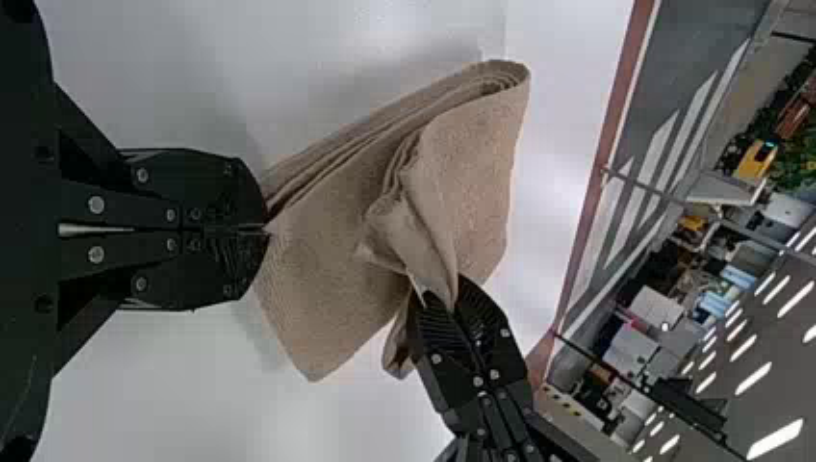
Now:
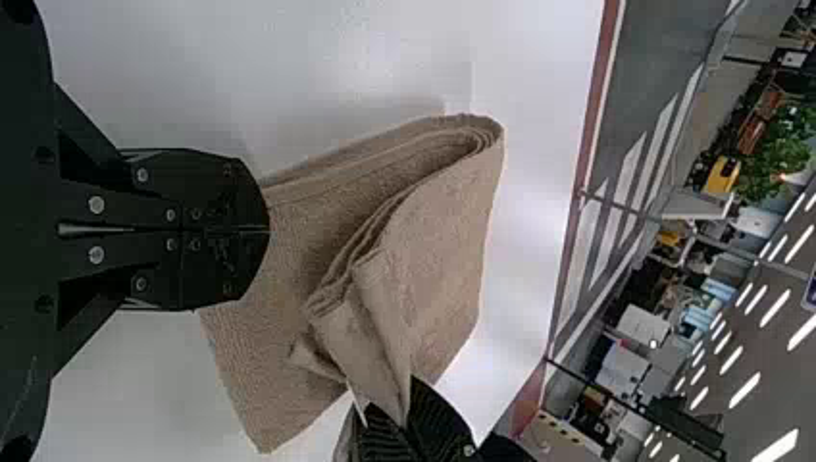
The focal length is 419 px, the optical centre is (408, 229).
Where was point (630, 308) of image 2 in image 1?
[644, 290]
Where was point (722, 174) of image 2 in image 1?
[756, 158]
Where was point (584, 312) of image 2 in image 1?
[597, 290]
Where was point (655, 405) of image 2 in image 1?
[660, 386]
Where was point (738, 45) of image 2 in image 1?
[789, 20]
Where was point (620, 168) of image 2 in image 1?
[648, 146]
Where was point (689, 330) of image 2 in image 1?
[703, 315]
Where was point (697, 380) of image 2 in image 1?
[706, 365]
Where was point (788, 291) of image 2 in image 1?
[810, 283]
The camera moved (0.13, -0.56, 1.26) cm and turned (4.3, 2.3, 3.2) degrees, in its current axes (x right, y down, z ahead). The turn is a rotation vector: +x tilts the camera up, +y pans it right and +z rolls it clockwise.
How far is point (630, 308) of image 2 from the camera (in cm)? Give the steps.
Same point in image 1: (644, 290)
Lens distortion: small
Without the rotation = (644, 290) rotated by (-4.3, -2.3, -3.2) degrees = (629, 308)
Disparity in x = 629 − 630 = -1 px, too small to triangulate
Depth by eye ≈ 756.0 cm
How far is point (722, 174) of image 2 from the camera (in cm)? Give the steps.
Same point in image 1: (756, 158)
Lens distortion: small
Without the rotation = (756, 158) rotated by (-4.3, -2.3, -3.2) degrees = (721, 174)
Disparity in x = 721 − 722 = -1 px, too small to triangulate
Depth by eye ≈ 721.2 cm
